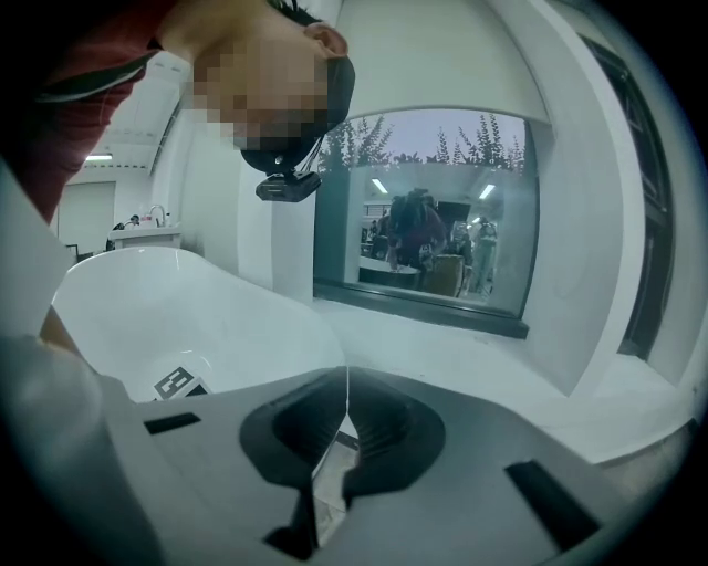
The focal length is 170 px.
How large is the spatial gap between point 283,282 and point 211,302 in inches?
14.22

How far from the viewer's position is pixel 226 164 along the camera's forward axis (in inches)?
27.69

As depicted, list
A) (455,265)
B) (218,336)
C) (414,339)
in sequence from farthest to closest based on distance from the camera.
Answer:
(455,265) > (218,336) > (414,339)

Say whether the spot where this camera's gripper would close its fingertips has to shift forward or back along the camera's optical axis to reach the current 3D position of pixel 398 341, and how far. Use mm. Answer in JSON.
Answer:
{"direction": "forward", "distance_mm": 338}

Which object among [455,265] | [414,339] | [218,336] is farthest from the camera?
[455,265]

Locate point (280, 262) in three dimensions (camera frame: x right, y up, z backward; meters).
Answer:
(-0.221, 0.075, -0.491)

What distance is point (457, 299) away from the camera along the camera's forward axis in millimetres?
670

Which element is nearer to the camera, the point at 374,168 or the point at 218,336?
the point at 218,336

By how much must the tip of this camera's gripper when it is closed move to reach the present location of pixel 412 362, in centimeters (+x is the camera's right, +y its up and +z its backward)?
(14.9, -12.5, -25.3)

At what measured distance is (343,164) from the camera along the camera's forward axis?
2.386 ft

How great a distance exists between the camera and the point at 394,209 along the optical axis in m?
0.71

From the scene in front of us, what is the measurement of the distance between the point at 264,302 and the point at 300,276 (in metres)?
0.18

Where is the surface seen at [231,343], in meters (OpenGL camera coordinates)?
(-0.442, -0.209, -0.520)

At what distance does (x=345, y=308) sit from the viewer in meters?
0.64

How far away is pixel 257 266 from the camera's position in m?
0.49

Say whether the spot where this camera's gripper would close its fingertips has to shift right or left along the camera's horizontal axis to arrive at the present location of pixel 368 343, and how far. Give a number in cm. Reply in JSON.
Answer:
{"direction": "right", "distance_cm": 5.4}

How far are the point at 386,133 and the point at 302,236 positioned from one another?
0.62m

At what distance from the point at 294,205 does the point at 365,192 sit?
15.92 inches

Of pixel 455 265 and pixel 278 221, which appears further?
pixel 455 265

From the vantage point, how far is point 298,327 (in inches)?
13.96

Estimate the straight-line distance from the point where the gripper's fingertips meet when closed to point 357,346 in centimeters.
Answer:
33.0

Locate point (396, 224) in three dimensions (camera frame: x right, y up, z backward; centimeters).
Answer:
(20.9, 28.7, -73.2)

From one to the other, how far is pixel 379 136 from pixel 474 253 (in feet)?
2.23

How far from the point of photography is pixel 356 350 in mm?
401

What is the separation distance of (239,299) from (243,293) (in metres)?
0.04

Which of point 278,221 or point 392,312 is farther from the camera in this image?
point 392,312

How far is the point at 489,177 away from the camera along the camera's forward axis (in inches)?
19.59
